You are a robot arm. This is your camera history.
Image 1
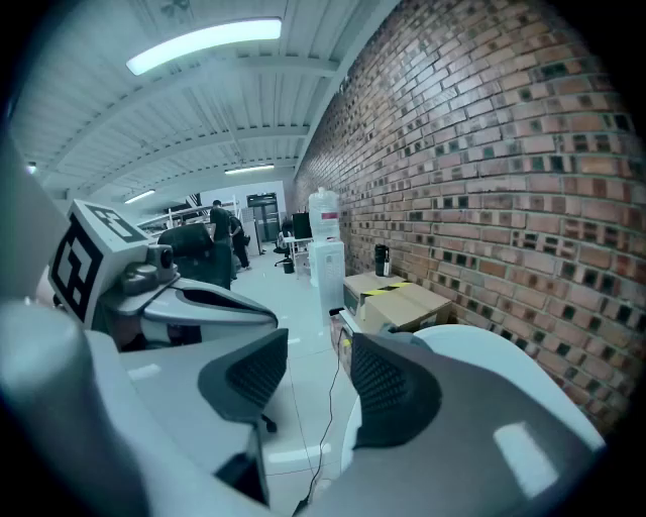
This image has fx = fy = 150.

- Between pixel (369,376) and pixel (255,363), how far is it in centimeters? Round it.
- roughly 6cm
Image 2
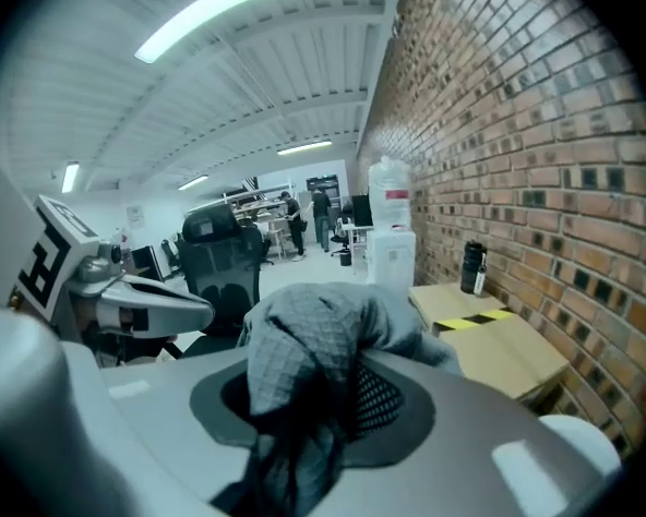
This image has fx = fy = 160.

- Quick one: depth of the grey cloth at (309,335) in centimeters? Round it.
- The depth is 8cm.
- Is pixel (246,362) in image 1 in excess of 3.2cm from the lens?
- yep
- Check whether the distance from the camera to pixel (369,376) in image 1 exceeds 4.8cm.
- yep
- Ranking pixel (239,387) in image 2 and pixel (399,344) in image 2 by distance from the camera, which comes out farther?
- Pixel (399,344) in image 2 is further away.
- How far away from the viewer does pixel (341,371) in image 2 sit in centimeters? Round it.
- Looks like 8cm.
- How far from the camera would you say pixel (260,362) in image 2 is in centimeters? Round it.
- I'd say 7cm.
